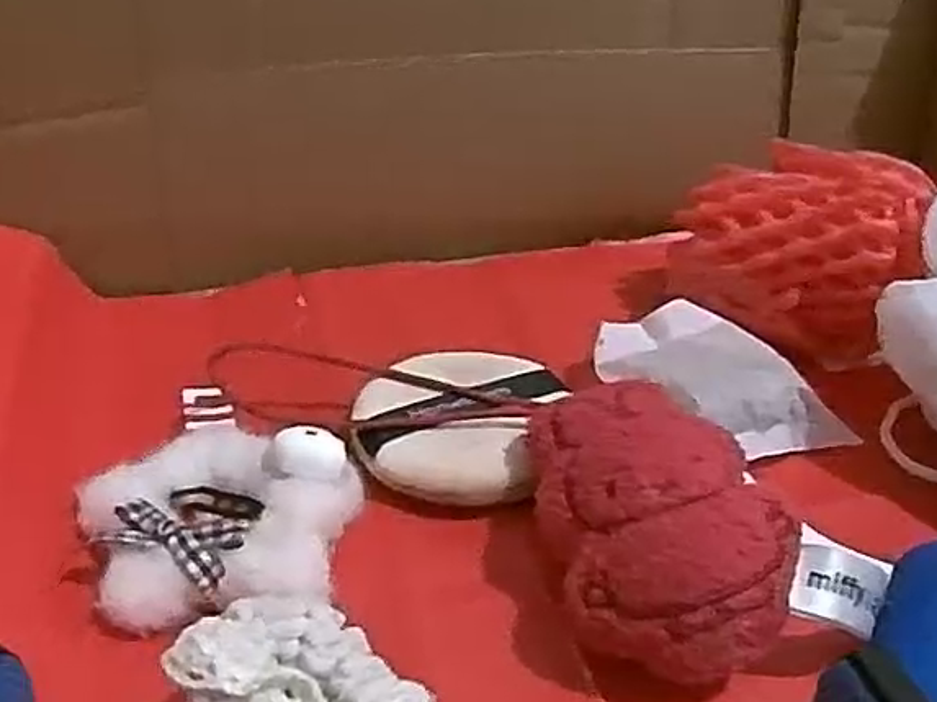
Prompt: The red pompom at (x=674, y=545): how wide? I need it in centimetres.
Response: About 4.0 centimetres across.

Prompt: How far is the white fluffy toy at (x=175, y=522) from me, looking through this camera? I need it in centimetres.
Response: Depth: 19.5 centimetres.

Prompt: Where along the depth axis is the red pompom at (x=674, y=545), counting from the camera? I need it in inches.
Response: Close to 6.7 inches.

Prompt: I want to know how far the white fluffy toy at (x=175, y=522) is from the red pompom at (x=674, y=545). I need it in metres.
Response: My estimate is 0.096 metres.

